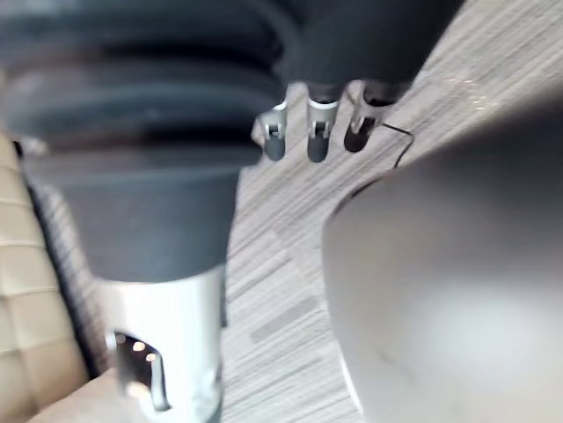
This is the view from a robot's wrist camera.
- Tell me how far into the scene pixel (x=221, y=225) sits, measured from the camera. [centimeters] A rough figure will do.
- Approximately 7 centimeters.
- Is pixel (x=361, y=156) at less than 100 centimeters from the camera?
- Yep.
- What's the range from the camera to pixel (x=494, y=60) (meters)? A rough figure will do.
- That's 0.49 meters.
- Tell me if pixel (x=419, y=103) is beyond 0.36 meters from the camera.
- Yep.
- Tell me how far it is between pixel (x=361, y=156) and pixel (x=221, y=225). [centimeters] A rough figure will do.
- Straight line: 58 centimeters.
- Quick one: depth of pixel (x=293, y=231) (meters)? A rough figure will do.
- 0.65 meters or so.
